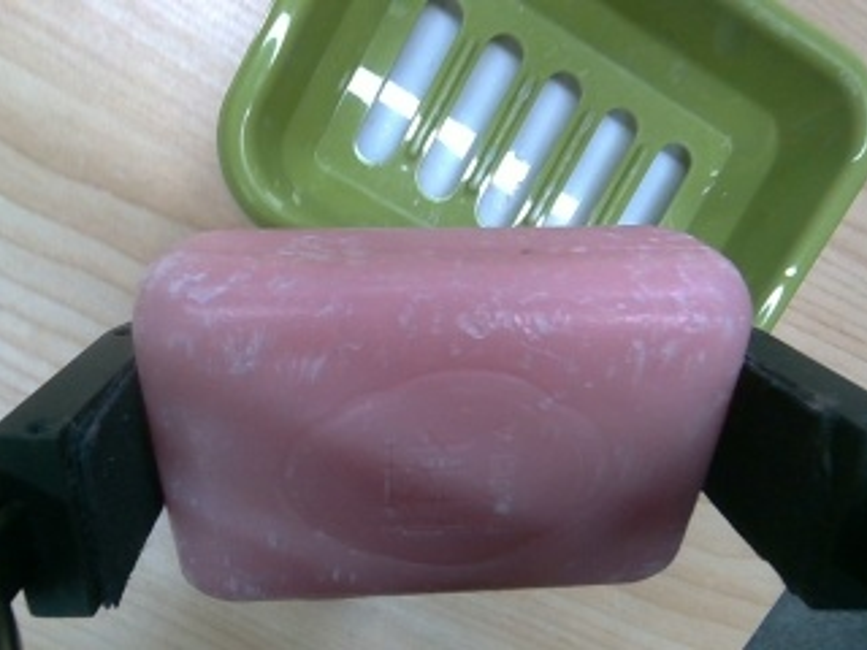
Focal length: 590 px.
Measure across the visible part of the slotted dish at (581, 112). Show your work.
Real span ~ 13.1 cm
Edges: (243, 56), (859, 183)
Span in the image = sqrt((859 - 243)**2 + (183 - 56)**2) = 629 px
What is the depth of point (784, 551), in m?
0.071
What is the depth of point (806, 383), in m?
0.069
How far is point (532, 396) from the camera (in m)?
0.067
